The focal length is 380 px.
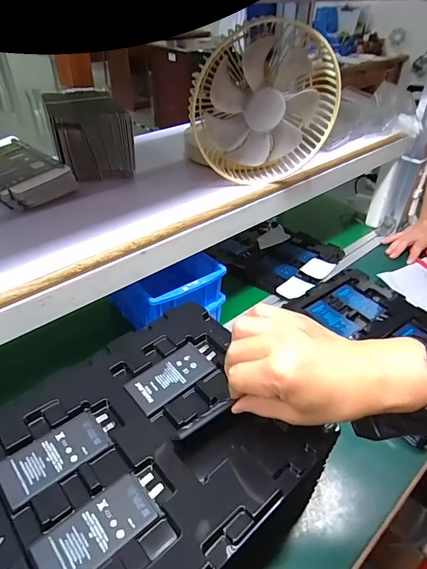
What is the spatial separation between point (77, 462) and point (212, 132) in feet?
1.43

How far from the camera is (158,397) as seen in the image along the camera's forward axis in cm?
36.5

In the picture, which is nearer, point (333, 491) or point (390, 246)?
point (333, 491)

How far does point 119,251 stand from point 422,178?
718 mm

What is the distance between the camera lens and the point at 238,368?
291 mm

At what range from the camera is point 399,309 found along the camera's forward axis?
2.140 ft

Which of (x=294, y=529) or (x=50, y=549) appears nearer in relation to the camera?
(x=50, y=549)

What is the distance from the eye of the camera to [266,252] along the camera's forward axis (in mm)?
805

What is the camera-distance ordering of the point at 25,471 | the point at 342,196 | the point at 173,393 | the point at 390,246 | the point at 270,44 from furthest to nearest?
the point at 342,196 > the point at 390,246 > the point at 270,44 > the point at 173,393 > the point at 25,471

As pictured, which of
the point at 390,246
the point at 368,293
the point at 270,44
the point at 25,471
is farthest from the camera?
the point at 390,246

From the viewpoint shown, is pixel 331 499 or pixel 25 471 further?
pixel 331 499

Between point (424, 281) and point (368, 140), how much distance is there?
0.962 feet

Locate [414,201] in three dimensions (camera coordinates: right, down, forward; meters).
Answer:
(0.456, -0.189, 0.867)

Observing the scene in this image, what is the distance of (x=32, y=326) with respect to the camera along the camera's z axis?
1.260 feet

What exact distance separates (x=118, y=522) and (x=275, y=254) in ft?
2.00

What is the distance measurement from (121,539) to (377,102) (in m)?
0.81

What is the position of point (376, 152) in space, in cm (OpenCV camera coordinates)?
(29.9, -24.4, 70.5)

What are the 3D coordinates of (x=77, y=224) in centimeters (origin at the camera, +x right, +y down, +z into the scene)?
(-19.1, -8.4, 53.9)

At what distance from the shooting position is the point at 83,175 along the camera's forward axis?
0.54 m

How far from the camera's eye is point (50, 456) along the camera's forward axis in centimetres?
31.6

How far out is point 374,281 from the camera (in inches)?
28.35

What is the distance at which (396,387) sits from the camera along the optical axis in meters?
0.27
